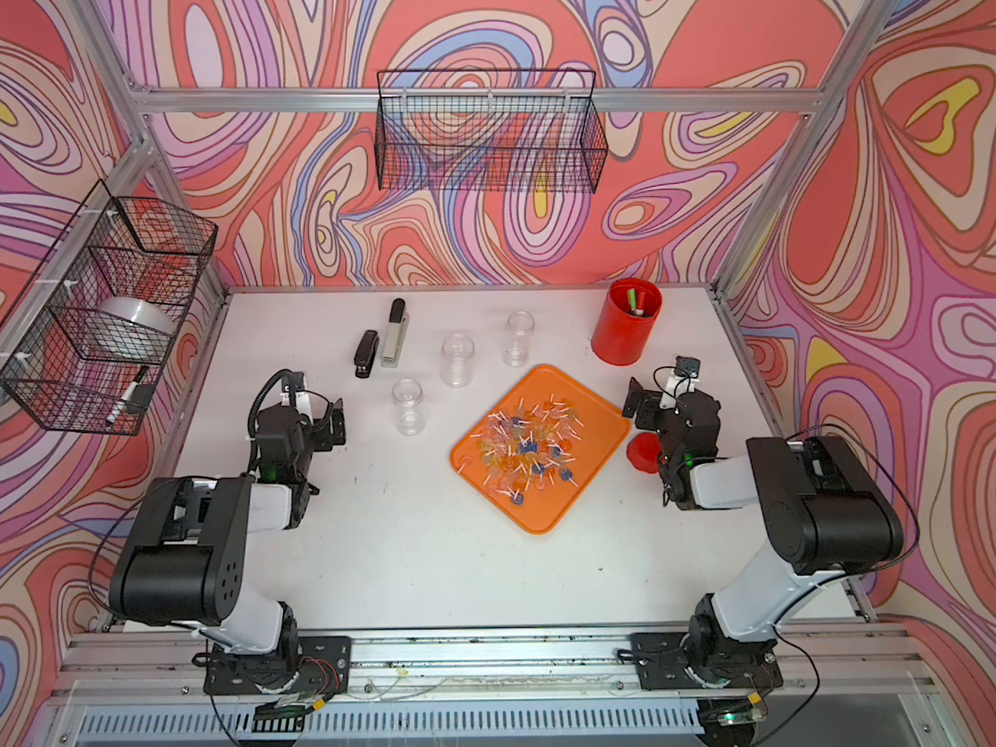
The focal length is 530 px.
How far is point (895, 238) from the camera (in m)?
0.782
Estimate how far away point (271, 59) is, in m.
0.881
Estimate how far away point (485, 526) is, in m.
0.878
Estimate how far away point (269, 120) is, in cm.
95.7
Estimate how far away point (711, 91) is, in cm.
92.8
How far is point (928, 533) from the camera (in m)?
0.732
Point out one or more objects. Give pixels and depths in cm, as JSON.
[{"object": "white roll in basket", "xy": [119, 326], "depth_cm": 71.1}]
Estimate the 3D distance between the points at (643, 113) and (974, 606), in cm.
86.4
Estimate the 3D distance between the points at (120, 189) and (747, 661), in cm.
114.7
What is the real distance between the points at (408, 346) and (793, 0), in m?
0.877
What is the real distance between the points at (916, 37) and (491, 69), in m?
0.617
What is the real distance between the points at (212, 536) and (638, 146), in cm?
96.0
